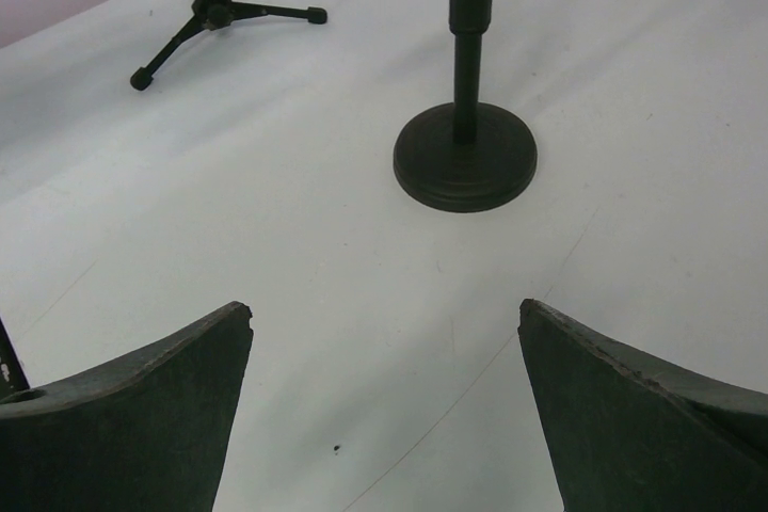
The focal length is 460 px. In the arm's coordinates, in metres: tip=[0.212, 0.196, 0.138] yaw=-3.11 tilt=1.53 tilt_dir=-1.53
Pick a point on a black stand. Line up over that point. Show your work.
Black stand: pixel (465, 148)
Where the gripper would land: (412, 427)
Gap right in the picture ≈ 0.047 m
Gap up in the picture ≈ 0.196 m
Picture right, in the arm's axes = (cos(yaw), sin(yaw)) = (cos(-3.11), sin(-3.11)) = (-1.000, -0.032)
Picture up, in the arm's axes = (-sin(yaw), cos(yaw)) = (0.032, -1.000)
Move = gap right × picture right + gap up × picture up = 0.047 × (-1.000, -0.032) + 0.196 × (0.032, -1.000) = (-0.041, -0.198) m
New position = tip + move = (0.212, 0.196) + (-0.041, -0.198) = (0.171, -0.002) m
Distance to move = √((-0.041)² + (-0.198)²) = 0.202 m
Lined up before moving (within 0.02 m)? 0.202 ≥ 0.02, so no
